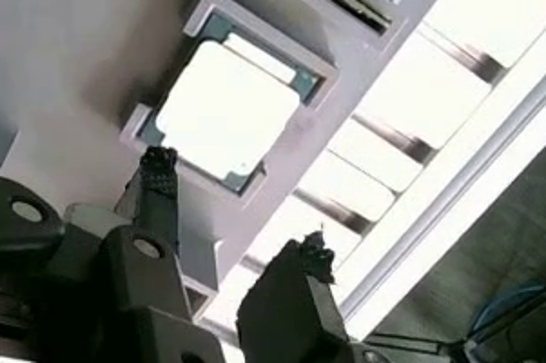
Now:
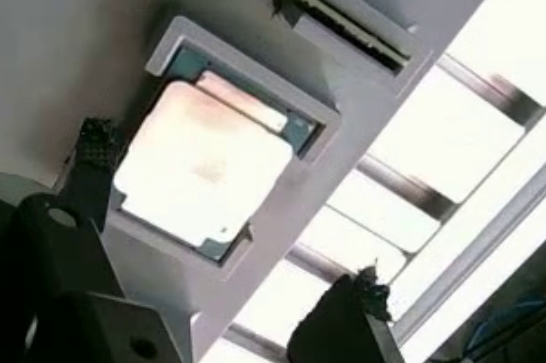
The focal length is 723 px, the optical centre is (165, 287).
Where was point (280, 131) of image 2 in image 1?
[289, 83]
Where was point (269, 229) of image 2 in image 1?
[280, 166]
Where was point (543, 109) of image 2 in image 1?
[505, 70]
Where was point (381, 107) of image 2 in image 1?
[371, 64]
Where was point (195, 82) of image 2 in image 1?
[222, 42]
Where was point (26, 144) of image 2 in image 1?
[84, 93]
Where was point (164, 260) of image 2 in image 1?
[193, 190]
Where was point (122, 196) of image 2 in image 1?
[162, 136]
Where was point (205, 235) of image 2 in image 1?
[228, 169]
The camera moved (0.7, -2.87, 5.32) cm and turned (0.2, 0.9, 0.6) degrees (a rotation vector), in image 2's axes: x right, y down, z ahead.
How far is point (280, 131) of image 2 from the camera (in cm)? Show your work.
Same point in image 1: (289, 83)
Lens distortion: small
Without the rotation = (289, 83) rotated by (-0.2, -0.9, -0.6) degrees = (275, 85)
Shift in y = 85 − 131 = -46 px
Pixels from centre = 85 − 287 = -202 px
Depth = (focal length × move down − pixels from centre × move ahead) ÷ shift = (723 × (-2.87) − (-202) × 5.32) ÷ (-46) = (-2075.01 − (-1074.64)) ÷ (-46) = -1000.37 ÷ (-46) = 21.7 cm
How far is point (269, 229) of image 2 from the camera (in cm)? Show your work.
Same point in image 1: (280, 166)
Lens distortion: small
Without the rotation = (280, 166) rotated by (-0.2, -0.9, -0.6) degrees = (267, 168)
Shift in y = 168 − 229 = -61 px
Pixels from centre = 168 − 287 = -119 px
Depth = (focal length × move down − pixels from centre × move ahead) ÷ shift = (723 × (-2.87) − (-119) × 5.32) ÷ (-61) = (-2075.01 − (-633.08)) ÷ (-61) = -1441.93 ÷ (-61) = 23.6 cm
